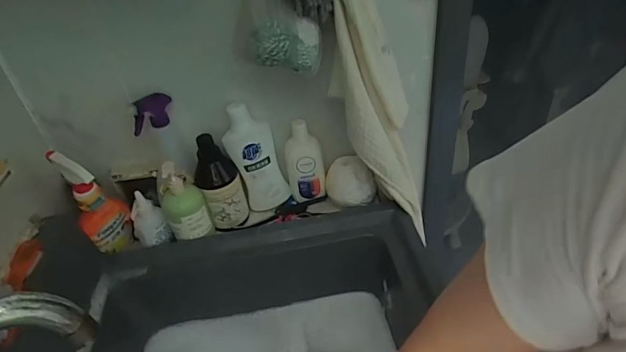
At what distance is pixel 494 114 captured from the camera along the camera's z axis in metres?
1.450

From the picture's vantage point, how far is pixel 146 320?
0.782 meters

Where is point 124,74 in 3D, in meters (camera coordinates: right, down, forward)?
(-0.328, -0.178, 0.728)

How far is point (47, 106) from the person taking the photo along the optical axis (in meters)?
0.747

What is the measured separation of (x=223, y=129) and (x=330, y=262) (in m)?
0.327

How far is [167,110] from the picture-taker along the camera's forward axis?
76.0 cm

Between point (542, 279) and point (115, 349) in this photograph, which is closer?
point (542, 279)

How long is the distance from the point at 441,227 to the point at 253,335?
1059mm

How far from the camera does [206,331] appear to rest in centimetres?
80.1

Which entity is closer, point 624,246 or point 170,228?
point 624,246

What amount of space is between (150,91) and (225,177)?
207 millimetres

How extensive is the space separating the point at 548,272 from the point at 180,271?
2.193 feet

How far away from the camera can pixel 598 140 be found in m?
0.202

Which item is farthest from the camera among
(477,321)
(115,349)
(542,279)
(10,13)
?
(115,349)

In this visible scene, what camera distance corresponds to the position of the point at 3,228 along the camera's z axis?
0.644 meters

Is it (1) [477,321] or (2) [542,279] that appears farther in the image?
(1) [477,321]

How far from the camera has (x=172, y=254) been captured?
2.569 ft

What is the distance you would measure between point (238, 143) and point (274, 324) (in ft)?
1.185

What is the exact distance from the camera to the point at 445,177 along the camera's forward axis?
150.1 centimetres

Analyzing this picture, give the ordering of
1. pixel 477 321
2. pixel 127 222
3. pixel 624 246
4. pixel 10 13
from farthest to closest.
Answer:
pixel 127 222 > pixel 10 13 > pixel 477 321 > pixel 624 246

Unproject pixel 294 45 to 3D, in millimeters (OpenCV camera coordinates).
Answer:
(-28, -197, 632)

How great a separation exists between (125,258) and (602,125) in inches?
31.82

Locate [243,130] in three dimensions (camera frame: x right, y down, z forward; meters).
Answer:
(-0.135, -0.089, 0.816)
